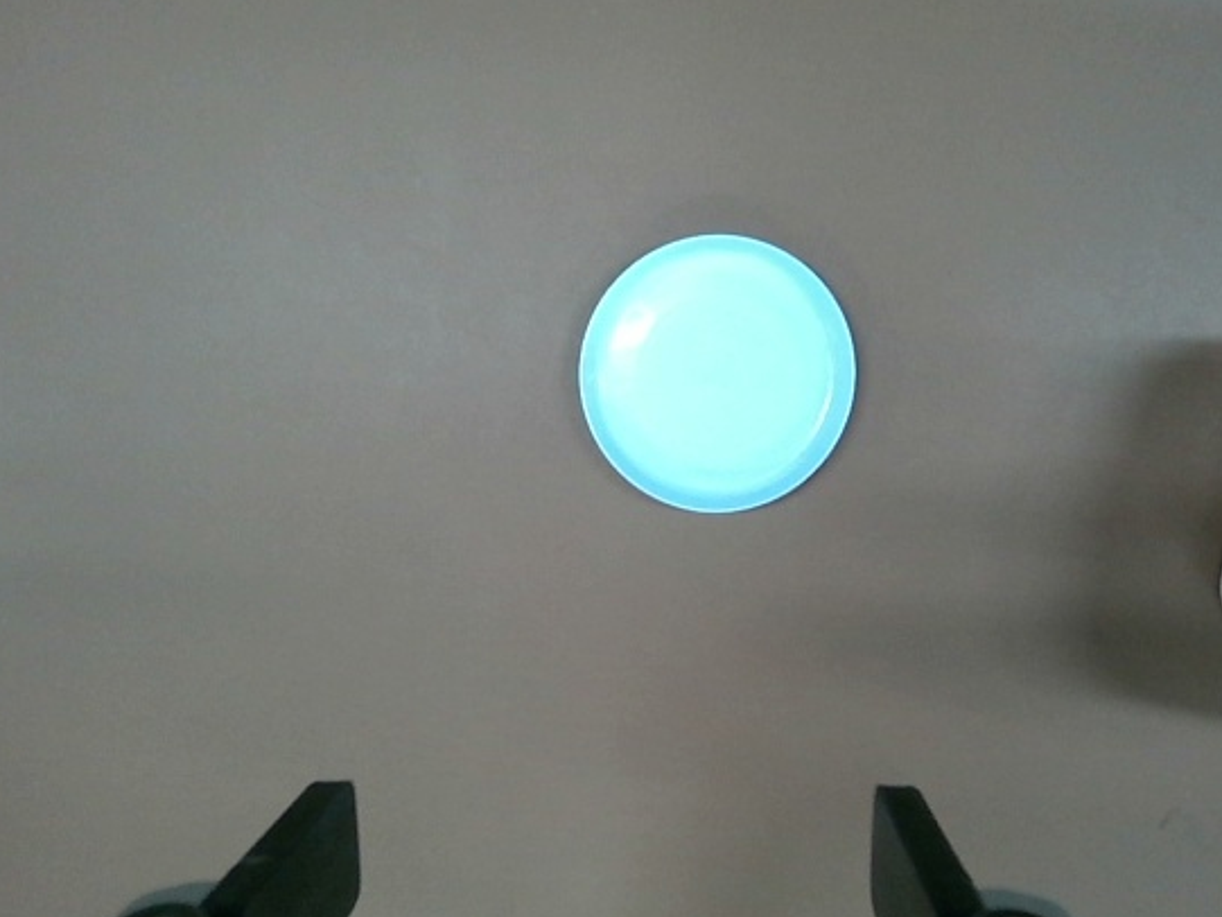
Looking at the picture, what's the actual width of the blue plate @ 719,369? approximately 18.5 cm
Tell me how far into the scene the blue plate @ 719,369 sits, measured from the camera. approximately 60.1 cm
